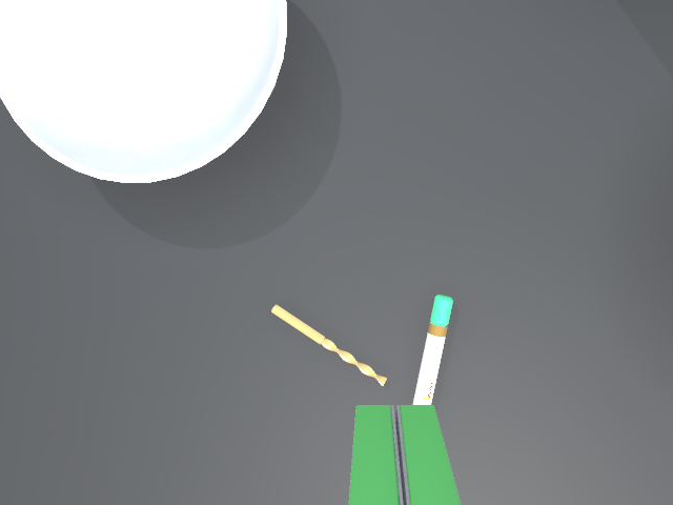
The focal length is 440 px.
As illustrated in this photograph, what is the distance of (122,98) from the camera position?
0.202 meters

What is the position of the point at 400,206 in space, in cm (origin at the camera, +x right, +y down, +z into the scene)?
(2.8, -2.0, 19.3)

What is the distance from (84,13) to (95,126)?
51 millimetres

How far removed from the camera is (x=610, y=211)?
183 mm

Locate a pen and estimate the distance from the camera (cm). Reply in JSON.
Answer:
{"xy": [433, 350], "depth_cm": 18.7}

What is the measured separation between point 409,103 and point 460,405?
5.30 inches

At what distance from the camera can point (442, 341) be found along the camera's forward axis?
18.7 cm

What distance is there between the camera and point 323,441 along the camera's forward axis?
202 mm

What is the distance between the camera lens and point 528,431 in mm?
191

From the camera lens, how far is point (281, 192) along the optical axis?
19.9 centimetres

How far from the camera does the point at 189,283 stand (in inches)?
8.12

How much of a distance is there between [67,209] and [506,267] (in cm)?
20.1

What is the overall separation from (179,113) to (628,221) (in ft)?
0.655

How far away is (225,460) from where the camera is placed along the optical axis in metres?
0.208

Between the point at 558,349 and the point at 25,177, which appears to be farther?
the point at 25,177

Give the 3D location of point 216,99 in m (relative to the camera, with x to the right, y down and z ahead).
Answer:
(-0.052, -0.067, 0.197)

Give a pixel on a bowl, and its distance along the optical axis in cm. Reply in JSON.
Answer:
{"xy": [135, 78], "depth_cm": 20.1}
